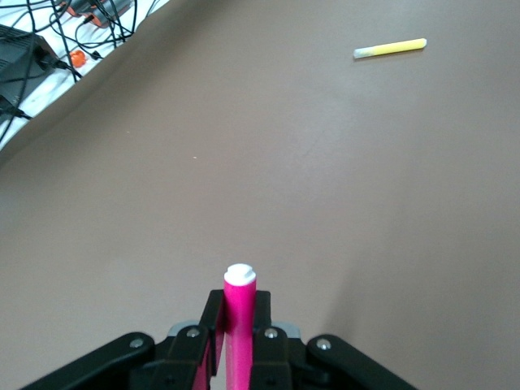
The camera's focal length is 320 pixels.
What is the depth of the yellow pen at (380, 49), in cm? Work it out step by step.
Real size ~ 13.4 cm
Endpoints: (354, 54), (427, 42)
Size in pixels = sqrt((427 - 354)**2 + (54 - 42)**2) = 74 px
Distance from the camera = focal length * real size / size in pixels = 320 * 13.4 / 74 = 57.9 cm
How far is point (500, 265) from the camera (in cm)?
39.4
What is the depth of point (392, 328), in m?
0.369
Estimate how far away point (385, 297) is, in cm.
38.5
